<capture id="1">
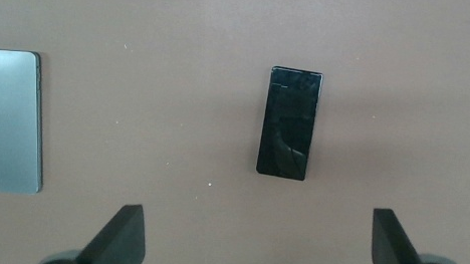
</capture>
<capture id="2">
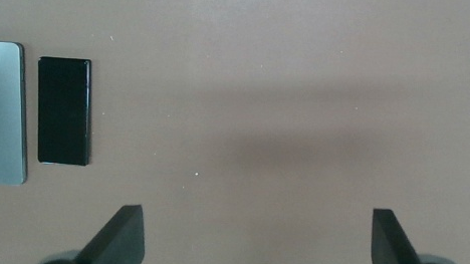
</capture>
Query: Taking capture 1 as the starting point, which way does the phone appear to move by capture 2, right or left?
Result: left
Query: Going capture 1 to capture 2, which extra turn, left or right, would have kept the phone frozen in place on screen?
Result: left
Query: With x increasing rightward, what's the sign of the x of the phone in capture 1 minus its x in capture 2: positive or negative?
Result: positive
